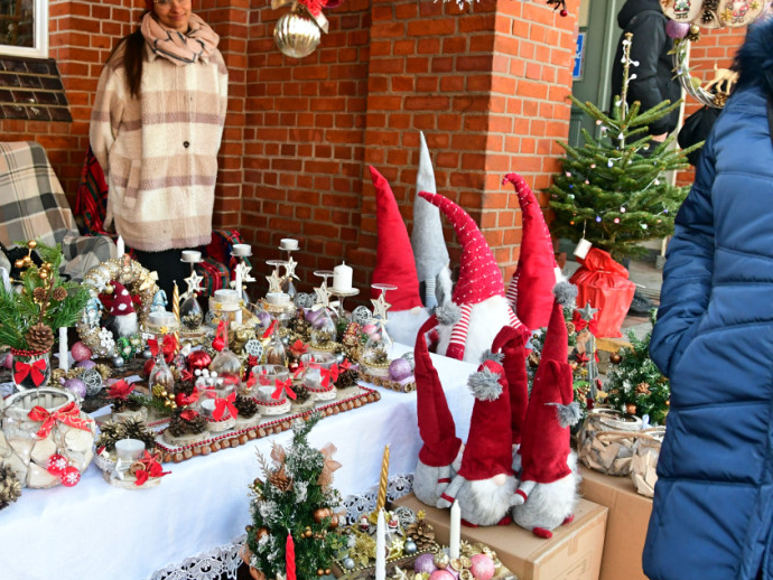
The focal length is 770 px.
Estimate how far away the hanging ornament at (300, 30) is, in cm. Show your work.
Edge pixels: (297, 9), (297, 58)
Physical size ~ 17.2 cm
Size in the image = 58 - 9 = 49 px
Distance from the camera = focal length * physical size / size in the image = 770 * 17.2 / 49 = 270.3 cm
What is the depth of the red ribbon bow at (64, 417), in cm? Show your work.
Edge pixels: (38, 430), (91, 422)
Physical size ~ 11.9 cm
Size in the image = sqrt((91 - 38)**2 + (430 - 422)**2) = 54 px
Distance from the camera = focal length * physical size / size in the image = 770 * 11.9 / 54 = 169.7 cm
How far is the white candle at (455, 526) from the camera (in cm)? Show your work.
Edge pixels: (455, 500), (454, 559)
Physical size ~ 14.9 cm
Size in the image = sqrt((455 - 454)**2 + (559 - 500)**2) = 59 px
Distance from the camera = focal length * physical size / size in the image = 770 * 14.9 / 59 = 194.5 cm
